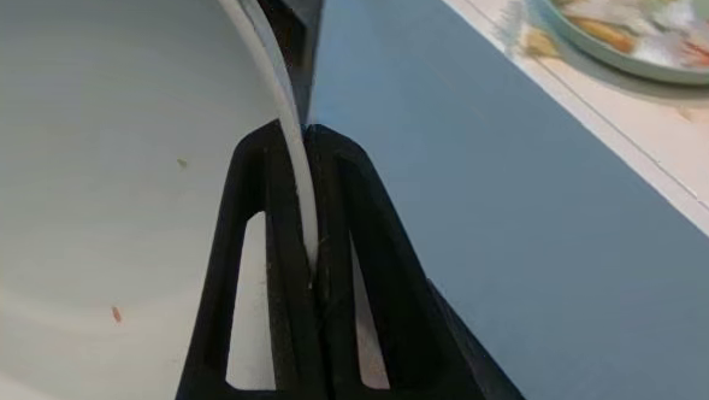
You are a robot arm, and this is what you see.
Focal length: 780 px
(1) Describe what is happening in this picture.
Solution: A black gripper is pinching the rim of a large whitish dish that has a few small crumbs in it. Behind it is a flat blue surface beside a pale one. Part of a greenish dish with mixed contents shows at the edge of the view.
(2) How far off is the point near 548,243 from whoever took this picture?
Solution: 67.4 centimeters.
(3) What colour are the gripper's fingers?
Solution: The gripper's fingers are black.
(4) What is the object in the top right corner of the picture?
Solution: A round dish with mixed contents
